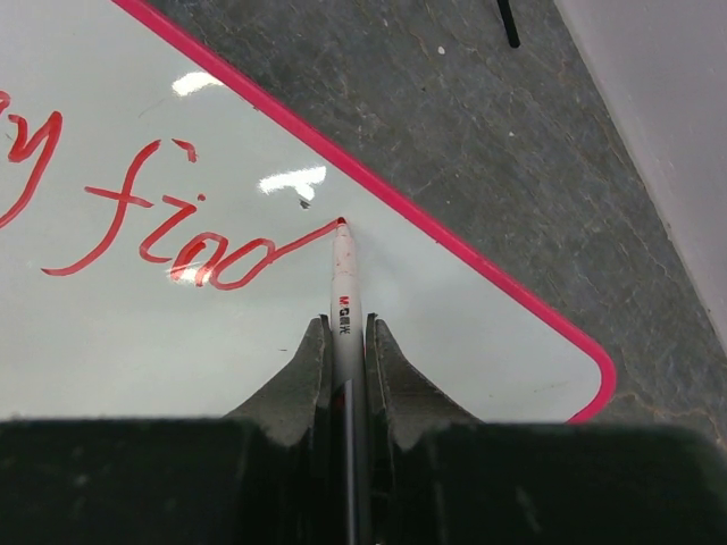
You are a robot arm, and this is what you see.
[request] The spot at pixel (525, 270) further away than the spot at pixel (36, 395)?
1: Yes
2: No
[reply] 1: Yes
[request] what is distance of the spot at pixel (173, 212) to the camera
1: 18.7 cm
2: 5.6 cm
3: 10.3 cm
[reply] 1: 18.7 cm
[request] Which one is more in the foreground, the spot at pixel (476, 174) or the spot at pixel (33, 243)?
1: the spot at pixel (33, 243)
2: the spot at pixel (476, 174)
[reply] 1: the spot at pixel (33, 243)
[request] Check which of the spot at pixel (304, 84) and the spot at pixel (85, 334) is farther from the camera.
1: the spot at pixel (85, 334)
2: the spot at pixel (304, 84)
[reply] 2: the spot at pixel (304, 84)
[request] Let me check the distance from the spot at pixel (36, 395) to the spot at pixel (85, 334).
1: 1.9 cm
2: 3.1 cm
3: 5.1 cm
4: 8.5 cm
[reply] 3: 5.1 cm
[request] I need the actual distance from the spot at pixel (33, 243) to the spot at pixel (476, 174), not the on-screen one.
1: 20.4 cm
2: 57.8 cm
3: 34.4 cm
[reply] 3: 34.4 cm
